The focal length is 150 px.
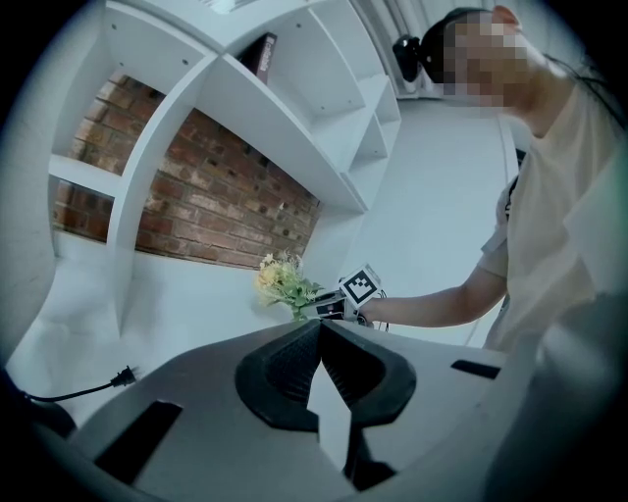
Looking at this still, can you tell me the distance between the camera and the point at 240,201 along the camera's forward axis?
51.4cm

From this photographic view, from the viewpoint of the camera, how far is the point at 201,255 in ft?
1.526

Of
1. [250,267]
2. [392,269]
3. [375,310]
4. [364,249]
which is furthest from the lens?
[364,249]

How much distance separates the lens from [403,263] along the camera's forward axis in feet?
2.632

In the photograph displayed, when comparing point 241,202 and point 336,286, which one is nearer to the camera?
point 241,202

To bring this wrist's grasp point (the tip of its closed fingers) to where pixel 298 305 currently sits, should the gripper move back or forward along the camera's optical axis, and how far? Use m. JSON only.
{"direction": "forward", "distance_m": 0.233}

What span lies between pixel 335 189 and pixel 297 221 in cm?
29.9

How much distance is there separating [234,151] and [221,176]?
10.1 cm

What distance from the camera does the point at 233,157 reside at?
0.428m

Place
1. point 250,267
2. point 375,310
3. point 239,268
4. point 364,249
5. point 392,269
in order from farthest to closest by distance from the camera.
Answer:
point 364,249 > point 392,269 > point 250,267 > point 239,268 > point 375,310

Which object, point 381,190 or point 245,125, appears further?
point 381,190

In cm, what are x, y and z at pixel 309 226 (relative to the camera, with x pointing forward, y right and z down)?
(85.5, -3.6, -13.0)

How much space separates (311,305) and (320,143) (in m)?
0.539

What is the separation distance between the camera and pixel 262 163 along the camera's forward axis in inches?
20.27

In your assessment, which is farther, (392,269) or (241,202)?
(392,269)

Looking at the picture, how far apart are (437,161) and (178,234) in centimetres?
145.5

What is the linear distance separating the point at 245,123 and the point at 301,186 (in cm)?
43.1

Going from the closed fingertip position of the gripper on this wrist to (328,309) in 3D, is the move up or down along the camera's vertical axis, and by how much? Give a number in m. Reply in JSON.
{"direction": "down", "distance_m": 0.081}

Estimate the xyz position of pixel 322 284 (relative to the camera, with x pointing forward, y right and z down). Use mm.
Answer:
(703, 32, 172)

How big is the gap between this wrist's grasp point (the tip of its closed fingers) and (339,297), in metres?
0.213

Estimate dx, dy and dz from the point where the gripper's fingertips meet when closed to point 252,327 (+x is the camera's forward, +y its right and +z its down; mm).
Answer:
(279, -194, 180)

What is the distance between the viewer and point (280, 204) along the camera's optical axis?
652 mm

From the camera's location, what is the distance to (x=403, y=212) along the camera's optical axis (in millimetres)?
853

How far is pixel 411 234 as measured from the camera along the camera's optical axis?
2.638 feet

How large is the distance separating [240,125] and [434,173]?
1106 mm

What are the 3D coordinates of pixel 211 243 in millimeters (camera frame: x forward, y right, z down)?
(482, -385, -21)

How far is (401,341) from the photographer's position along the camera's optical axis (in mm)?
65
